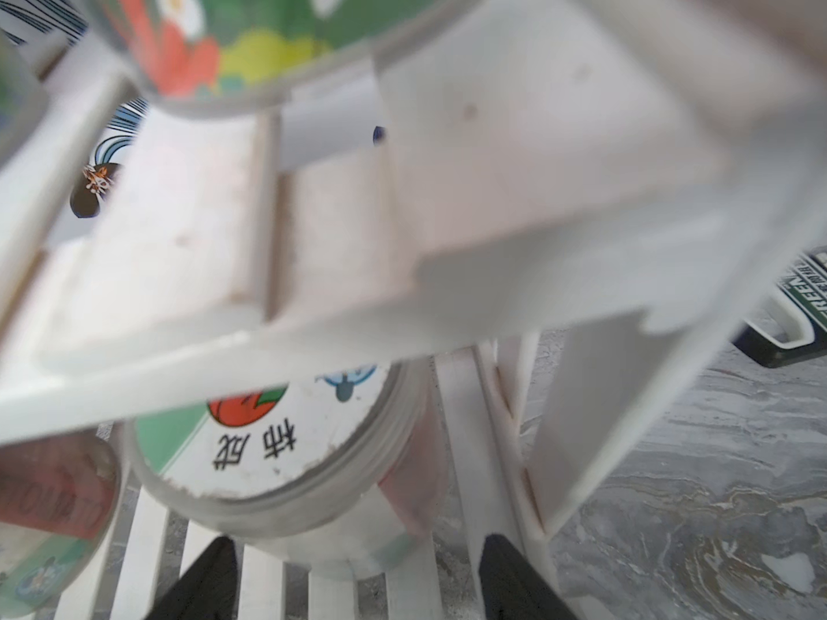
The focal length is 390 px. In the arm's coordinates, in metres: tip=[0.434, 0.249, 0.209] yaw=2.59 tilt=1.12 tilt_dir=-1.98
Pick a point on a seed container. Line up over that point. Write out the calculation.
Seed container: pixel (282, 456)
Where the gripper would land: (407, 588)
Error right in the image ≈ -0.007 m
Error up in the image ≈ 0.011 m
Image right, in the arm's axes = (cos(yaw), sin(yaw)) = (cos(2.59), sin(2.59)) = (-0.852, 0.524)
Image up, in the arm's axes = (-sin(yaw), cos(yaw)) = (-0.524, -0.852)
Move = error right · image right + error up · image up = -0.007 · (-0.852, 0.524) + 0.011 · (-0.524, -0.852) = (0.000, -0.013) m
Target = tip + move = (0.434, 0.249) + (0.000, -0.013) = (0.434, 0.236) m
Length of the move = √(0.000² + (-0.013)²) = 0.013 m
Lined up already (within 0.02 m)? 0.013 < 0.02, so yes
